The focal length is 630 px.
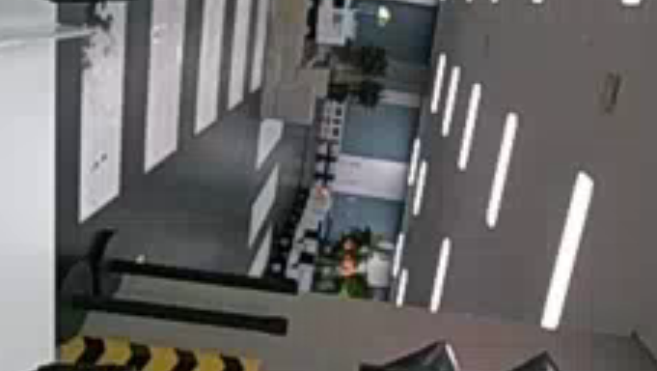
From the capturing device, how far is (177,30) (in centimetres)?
351.5

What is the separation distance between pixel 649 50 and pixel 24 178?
3.748 m

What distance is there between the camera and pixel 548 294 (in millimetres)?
4603

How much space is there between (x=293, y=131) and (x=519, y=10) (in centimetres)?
455.4

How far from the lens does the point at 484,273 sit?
22.043 feet

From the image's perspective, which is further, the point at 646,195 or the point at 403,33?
the point at 403,33

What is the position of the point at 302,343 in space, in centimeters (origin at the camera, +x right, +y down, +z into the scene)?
(-11.3, 71.8, 287.6)

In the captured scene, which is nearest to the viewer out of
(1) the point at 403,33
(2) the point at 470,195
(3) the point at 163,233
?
(3) the point at 163,233

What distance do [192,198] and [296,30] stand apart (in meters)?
3.367

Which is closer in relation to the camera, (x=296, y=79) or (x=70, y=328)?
(x=70, y=328)

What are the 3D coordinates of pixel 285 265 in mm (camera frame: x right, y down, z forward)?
(-640, 1213, 9655)

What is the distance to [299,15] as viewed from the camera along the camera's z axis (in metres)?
7.203

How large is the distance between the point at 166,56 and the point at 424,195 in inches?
366.15

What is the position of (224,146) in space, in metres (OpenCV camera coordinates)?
(-0.841, -0.321, 5.222)

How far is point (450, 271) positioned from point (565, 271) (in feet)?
13.982

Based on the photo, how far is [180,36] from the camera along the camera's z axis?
11.713 feet

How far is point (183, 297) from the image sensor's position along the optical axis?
3.275 meters

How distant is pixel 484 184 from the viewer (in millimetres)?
7326

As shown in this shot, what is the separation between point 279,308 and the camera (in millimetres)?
3218

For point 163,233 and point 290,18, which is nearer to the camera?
point 163,233

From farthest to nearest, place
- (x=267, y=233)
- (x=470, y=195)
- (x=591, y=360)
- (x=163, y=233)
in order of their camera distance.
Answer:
(x=267, y=233), (x=470, y=195), (x=163, y=233), (x=591, y=360)

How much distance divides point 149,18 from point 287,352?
168.6 cm

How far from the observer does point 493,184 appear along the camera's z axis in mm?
6864
